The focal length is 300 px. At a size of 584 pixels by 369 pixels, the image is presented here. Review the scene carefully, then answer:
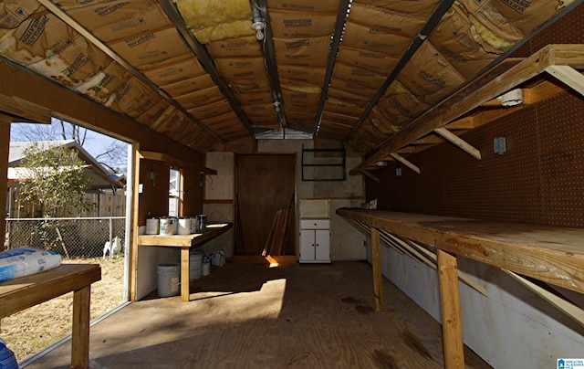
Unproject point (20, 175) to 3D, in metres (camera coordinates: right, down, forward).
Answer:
(-5.68, -0.18, 6.24)

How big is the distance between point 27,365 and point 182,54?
2.87 m

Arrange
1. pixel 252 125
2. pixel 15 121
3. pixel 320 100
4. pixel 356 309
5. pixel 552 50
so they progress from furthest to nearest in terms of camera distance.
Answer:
pixel 252 125
pixel 320 100
pixel 356 309
pixel 15 121
pixel 552 50

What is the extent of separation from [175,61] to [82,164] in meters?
5.94

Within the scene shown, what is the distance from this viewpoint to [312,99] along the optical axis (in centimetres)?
428

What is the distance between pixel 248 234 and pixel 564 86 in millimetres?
6100

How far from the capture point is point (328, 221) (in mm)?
5969

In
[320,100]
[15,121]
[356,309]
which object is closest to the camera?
[15,121]

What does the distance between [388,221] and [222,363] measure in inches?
70.7

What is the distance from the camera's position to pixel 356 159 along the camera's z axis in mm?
6430

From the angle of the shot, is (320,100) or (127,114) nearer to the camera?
(127,114)

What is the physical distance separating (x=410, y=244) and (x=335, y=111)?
8.08ft

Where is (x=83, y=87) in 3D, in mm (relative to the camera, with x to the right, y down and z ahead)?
(-1945, -907, 2783)

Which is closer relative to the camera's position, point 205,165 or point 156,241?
point 156,241

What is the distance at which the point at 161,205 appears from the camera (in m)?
4.69

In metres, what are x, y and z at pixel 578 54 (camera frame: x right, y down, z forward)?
(1.02, -0.46, 1.06)

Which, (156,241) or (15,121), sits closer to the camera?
(15,121)

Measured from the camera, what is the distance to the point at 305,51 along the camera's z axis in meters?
2.89

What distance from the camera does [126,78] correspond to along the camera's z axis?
9.99 ft

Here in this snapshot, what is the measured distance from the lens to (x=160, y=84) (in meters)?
3.37

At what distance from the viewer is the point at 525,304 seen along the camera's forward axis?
1.93 m

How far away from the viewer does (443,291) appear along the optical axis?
5.61 feet

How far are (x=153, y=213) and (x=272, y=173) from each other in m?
3.14
